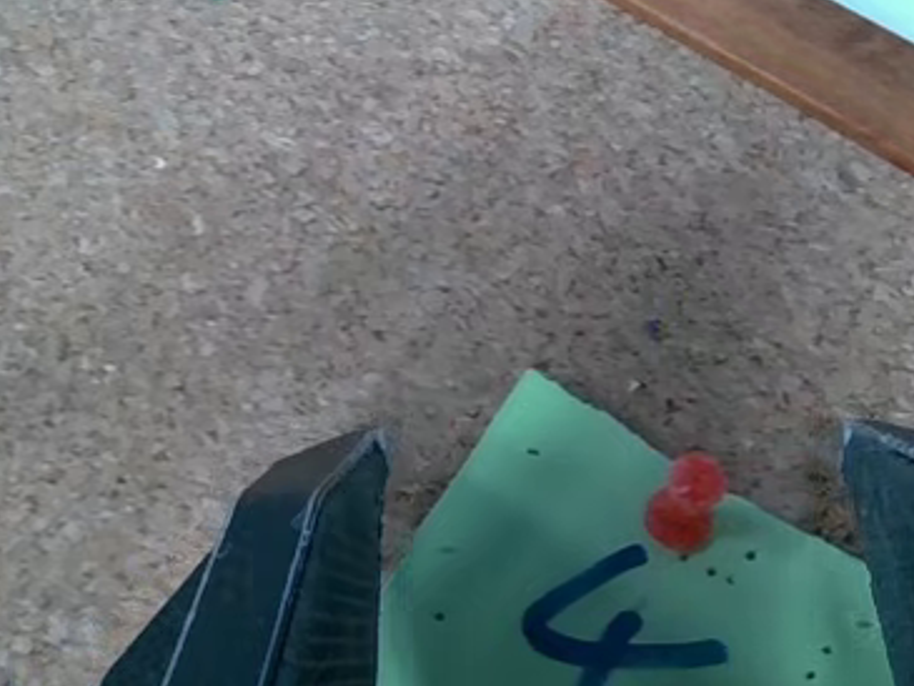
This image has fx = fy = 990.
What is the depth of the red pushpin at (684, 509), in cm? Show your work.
Physical span: about 1.1 cm
Endpoints: (666, 546), (710, 459)
Apparent span = sqrt((710 - 666)^2 + (546 - 459)^2) = 97 px
Distance = focal length * physical span / apparent span = 990 * 1.1 / 97 = 11.2 cm
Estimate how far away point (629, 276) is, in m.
0.127
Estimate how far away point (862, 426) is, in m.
0.104
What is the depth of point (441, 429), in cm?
11.7
